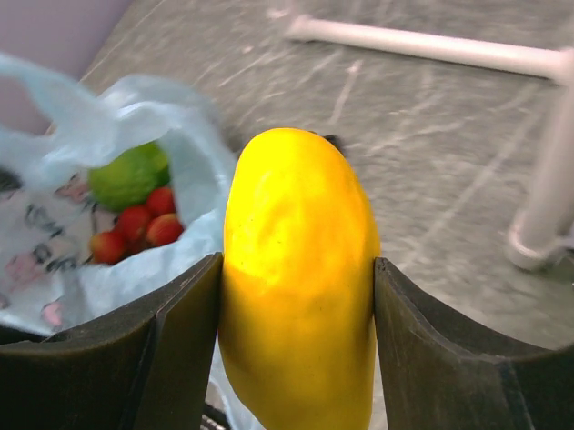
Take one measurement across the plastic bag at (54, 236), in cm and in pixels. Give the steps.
Actual size ≈ 19.8 cm
Edges: (38, 332), (81, 85)
Size in the image = √((81 - 38)² + (332 - 85)²) = 251 px
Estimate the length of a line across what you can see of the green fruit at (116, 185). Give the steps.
Actual size ≈ 7.3 cm
Edges: (95, 196), (154, 167)
Size in the image = √((154 - 95)² + (196 - 167)²) = 66 px
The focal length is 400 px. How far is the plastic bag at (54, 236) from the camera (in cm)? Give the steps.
Distance from the camera = focal length · actual size / size in the image = 400 · 19.8 / 251 = 31.6 cm
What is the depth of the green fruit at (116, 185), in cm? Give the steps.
Distance from the camera = focal length · actual size / size in the image = 400 · 7.3 / 66 = 44.2 cm
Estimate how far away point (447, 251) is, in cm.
37.1
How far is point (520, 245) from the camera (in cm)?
30.5
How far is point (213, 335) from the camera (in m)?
0.129
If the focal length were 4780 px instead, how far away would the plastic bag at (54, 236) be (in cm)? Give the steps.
Distance from the camera = focal length · actual size / size in the image = 4780 · 19.8 / 251 = 377.1 cm
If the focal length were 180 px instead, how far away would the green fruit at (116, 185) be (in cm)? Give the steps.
Distance from the camera = focal length · actual size / size in the image = 180 · 7.3 / 66 = 19.9 cm
